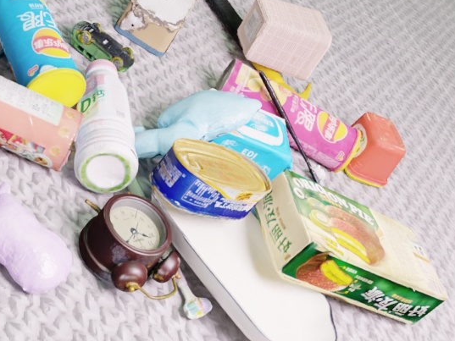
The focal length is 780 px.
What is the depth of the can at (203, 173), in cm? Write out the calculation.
Edge pixels: (157, 164), (264, 197)
Actual span across the view ≈ 12.1 cm
Span in the image = √((264 − 157)² + (197 − 164)²) = 112 px
Depth = focal length × actual span ÷ span in the image = 780 × 12.1 ÷ 112 = 84.3 cm
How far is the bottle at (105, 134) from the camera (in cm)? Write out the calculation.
Edge pixels: (105, 59), (105, 193)
Actual span across the view ≈ 15.3 cm
Span in the image = 193 − 59 = 134 px
Depth = focal length × actual span ÷ span in the image = 780 × 15.3 ÷ 134 = 89.1 cm
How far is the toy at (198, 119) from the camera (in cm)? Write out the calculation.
Edge pixels: (136, 153), (258, 101)
Actual span across the view ≈ 15.8 cm
Span in the image = √((258 − 136)² + (153 − 101)²) = 133 px
Depth = focal length × actual span ÷ span in the image = 780 × 15.8 ÷ 133 = 92.7 cm
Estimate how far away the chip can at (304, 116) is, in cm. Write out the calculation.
Edge pixels: (221, 75), (355, 154)
Actual span across the view ≈ 22.0 cm
Span in the image = √((355 − 221)² + (154 − 75)²) = 156 px
Depth = focal length × actual span ÷ span in the image = 780 × 22.0 ÷ 156 = 110.0 cm
